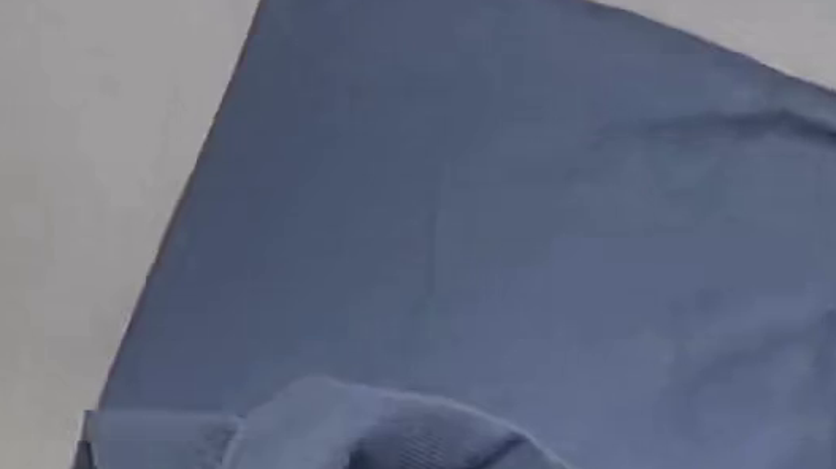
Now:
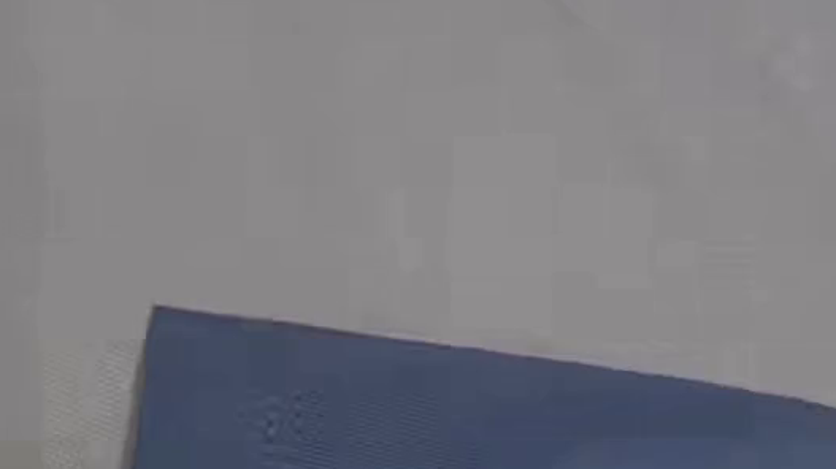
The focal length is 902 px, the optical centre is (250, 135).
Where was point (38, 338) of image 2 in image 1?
[155, 82]
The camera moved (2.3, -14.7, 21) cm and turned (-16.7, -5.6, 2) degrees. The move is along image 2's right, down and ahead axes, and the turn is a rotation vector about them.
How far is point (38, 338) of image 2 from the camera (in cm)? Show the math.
Same point in image 1: (155, 82)
Lens distortion: small
With the camera's turn undone = (155, 82) rotated by (16.7, 5.6, -2) degrees = (234, -191)
Parallax in y = -191 - 338 = -529 px
Pixels from centre = -191 - 135 = -326 px
Depth = (focal length × move down - pixels from centre × move ahead) / parallax = (902 × (-14.7) - (-326) × 21) / (-529) = (-13259.4 - (-6846)) / (-529) = -6413.4 / (-529) = 12.1 cm
